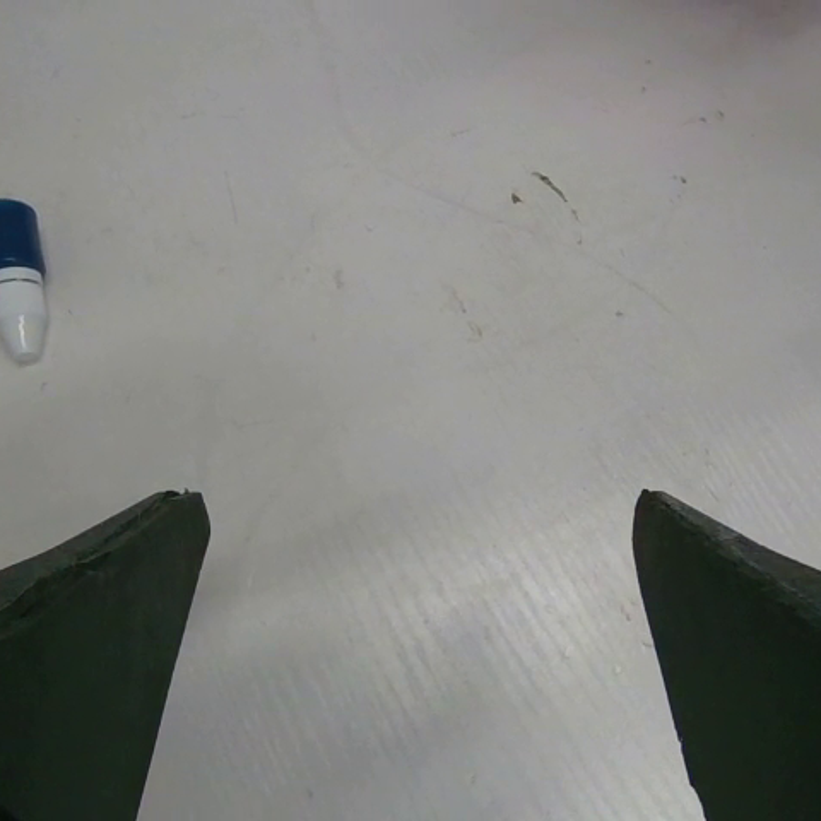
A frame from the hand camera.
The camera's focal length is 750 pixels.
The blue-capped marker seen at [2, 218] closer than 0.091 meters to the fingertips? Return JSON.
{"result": false}
